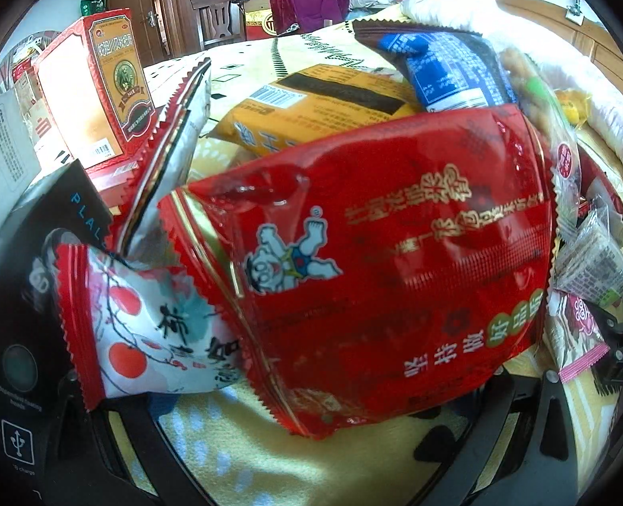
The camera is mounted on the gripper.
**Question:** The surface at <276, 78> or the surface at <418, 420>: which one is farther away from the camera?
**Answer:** the surface at <276, 78>

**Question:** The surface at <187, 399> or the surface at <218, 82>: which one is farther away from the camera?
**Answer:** the surface at <218, 82>

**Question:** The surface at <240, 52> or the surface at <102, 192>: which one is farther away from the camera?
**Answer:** the surface at <240, 52>

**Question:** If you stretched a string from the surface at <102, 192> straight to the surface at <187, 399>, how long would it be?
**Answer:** 16.8 cm

